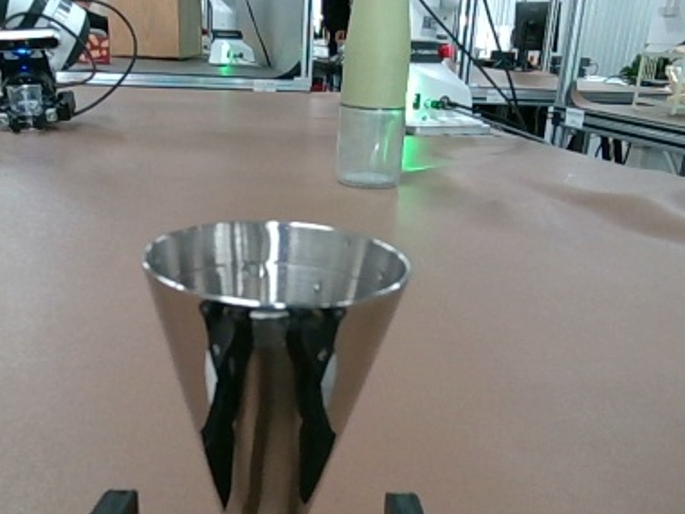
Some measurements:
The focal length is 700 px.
Prompt: I want the one farther from the camera, the point at (431,35) or the point at (17,101).
Response: The point at (431,35)

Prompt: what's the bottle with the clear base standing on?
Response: It's standing on the brown tabletop.

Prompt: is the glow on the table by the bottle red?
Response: no, it's green

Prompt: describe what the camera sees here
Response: A shiny metal cup sits in front of the gripper over a brown table, with a pale green and clear bottle behind it and robot equipment in the background.

Prompt: Could you estimate how far the jigger near (273,359) is from the camera?
Response: 10.7cm

